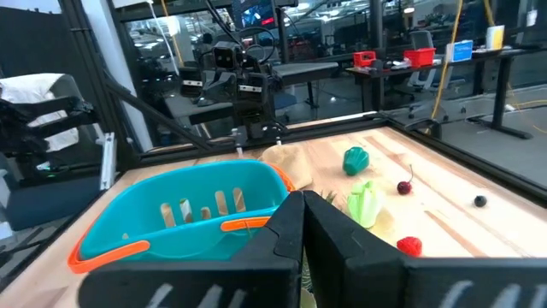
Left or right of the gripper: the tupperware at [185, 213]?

left

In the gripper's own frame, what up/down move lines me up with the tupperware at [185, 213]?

down by 168 mm

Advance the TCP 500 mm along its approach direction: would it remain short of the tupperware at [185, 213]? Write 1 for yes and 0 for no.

0

